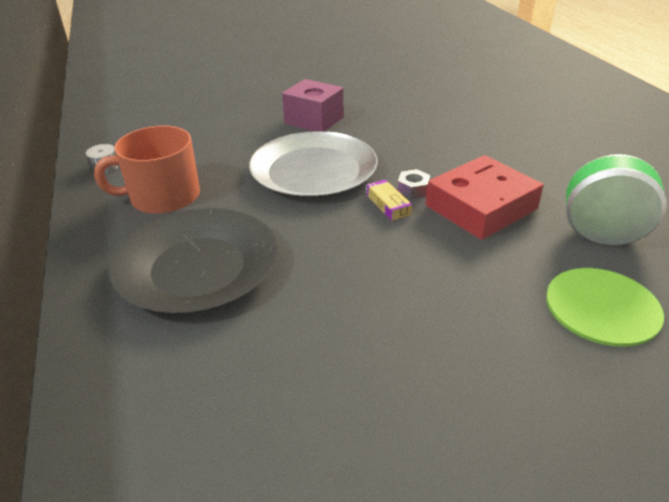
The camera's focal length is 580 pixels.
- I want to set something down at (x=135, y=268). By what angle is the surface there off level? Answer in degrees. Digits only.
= 23
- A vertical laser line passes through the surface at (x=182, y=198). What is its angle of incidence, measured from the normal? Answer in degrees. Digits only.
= 88
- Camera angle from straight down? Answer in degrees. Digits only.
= 52
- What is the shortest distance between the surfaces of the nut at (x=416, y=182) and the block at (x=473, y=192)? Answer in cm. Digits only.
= 1
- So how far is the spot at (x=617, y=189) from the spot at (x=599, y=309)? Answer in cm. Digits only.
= 11
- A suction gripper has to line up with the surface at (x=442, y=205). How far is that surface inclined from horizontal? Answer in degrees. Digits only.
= 90
